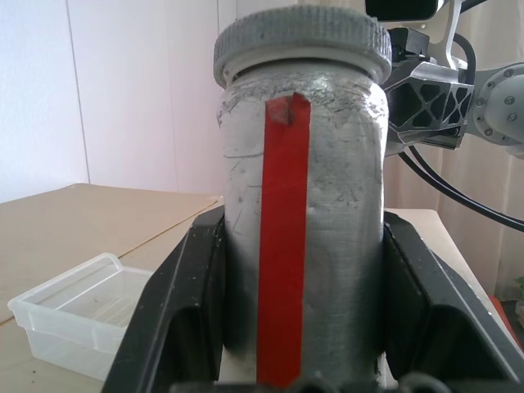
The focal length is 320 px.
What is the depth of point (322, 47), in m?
0.07
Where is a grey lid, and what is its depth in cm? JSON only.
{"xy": [297, 32], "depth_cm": 6.4}
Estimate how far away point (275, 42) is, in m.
0.07
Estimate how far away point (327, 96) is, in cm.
6.5
